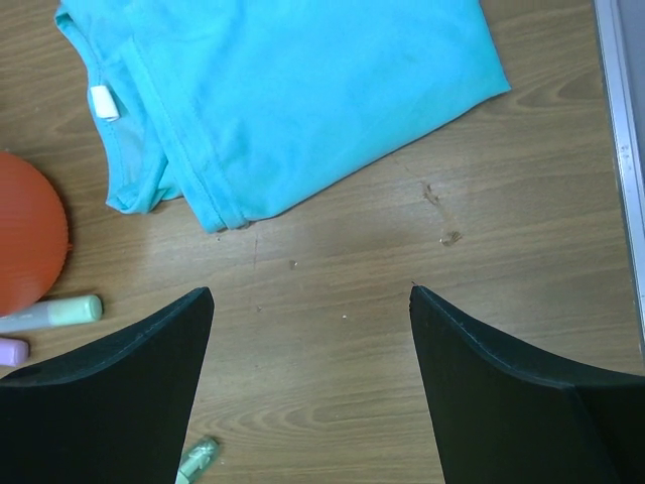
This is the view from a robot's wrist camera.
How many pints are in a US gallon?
Eight pints
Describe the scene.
A folded turquoise cloth lies on a brown wood-grain surface, with a rounded orange-red object and some pale green and purple items toward the left. Two dark gripper fingers reach in from the bottom, and a metallic edge runs along the right side.
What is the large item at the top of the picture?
Cloth
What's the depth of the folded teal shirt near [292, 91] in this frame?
around 29.7 centimeters
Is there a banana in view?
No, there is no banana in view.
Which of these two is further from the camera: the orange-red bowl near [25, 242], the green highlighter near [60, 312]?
the green highlighter
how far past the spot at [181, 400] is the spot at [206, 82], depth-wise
around 18.9 centimeters
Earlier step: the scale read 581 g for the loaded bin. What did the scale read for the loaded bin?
The scale read 581 g.
